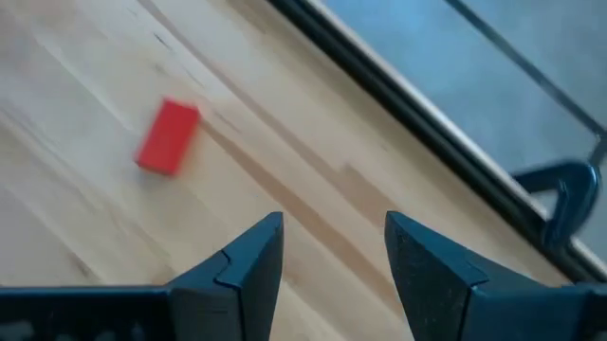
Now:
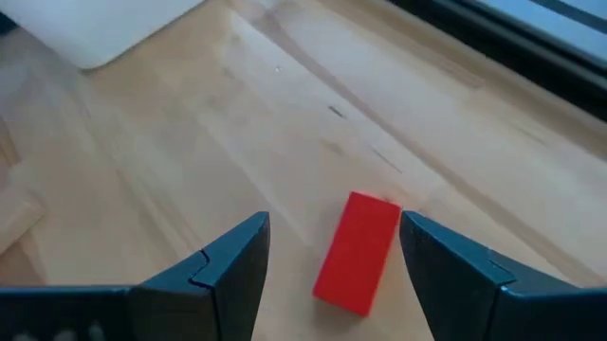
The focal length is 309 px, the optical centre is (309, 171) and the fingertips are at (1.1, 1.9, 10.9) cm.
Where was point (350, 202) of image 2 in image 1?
[165, 107]
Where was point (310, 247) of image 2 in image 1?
[130, 131]
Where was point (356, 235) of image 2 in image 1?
[166, 127]
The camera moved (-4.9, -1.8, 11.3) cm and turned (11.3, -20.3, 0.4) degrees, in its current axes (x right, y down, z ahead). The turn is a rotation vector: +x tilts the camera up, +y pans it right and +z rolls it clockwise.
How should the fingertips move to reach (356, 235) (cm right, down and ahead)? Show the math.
In image 1: (166, 127)
Lens distortion: small
With the camera's turn undone = (166, 127) rotated by (-11.3, 20.3, -0.4) degrees = (285, 191)
Disparity in x = 285 − 356 = -71 px
Pixels from centre = 285 − 309 = -24 px
Depth = (focal length × move right − pixels from centre × move ahead) ÷ disparity = (309 × (-4.9) − (-24) × 11.3) ÷ (-71) = (-1514.1 − (-271.2)) ÷ (-71) = -1242.9 ÷ (-71) = 17.5 cm
Right of the camera = (x − centre x) × depth ÷ focal length = (356 − 309) × 17.5 ÷ 309 = 2.7 cm
Down from the camera = (y − centre y) × depth ÷ focal length = (235 − 171) × 17.5 ÷ 309 = 3.6 cm
From the fingertips = (right, down, depth) − fingertips = (2.7, 3.6, 17.5) − (1.1, 1.9, 10.9) = (1.6, 1.7, 6.6) cm
Would closing now pinch that exact spot? no
